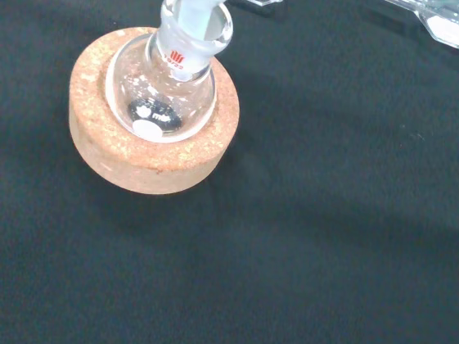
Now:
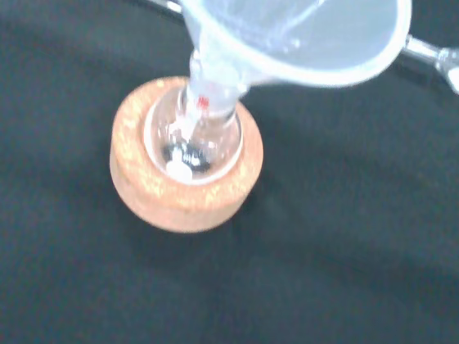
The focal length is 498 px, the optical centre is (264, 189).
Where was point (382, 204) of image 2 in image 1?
[365, 158]
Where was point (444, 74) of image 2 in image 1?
[423, 21]
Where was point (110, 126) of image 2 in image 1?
[67, 81]
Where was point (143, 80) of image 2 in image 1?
[103, 33]
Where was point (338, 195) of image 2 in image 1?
[319, 150]
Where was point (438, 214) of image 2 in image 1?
[422, 166]
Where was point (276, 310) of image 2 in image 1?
[259, 272]
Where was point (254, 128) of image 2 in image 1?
[229, 82]
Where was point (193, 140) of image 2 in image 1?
[162, 95]
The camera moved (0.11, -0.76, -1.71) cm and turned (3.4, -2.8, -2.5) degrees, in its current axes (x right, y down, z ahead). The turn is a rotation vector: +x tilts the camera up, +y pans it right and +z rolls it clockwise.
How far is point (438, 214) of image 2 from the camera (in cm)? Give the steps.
Match in image 1: (422, 166)
Lens distortion: small
Without the rotation = (422, 166) rotated by (-3.4, 2.8, 2.5) degrees = (449, 203)
Disparity in x = 449 - 438 = 11 px
Pixels from centre = 449 - 264 = 185 px
Depth = (focal length * move right - pixels from centre * move ahead) / disparity = (498 * 0.11 - 185 * (-1.71)) / 11 = (54.78 - (-316.35)) / 11 = 371.13 / 11 = 33.7 cm
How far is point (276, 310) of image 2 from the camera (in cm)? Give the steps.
Match in image 1: (259, 272)
Lens distortion: small
Without the rotation = (259, 272) rotated by (-3.4, 2.8, 2.5) degrees = (279, 303)
Disparity in y = 303 - 310 = -7 px, too small to triangulate
Depth: about 26.8 cm
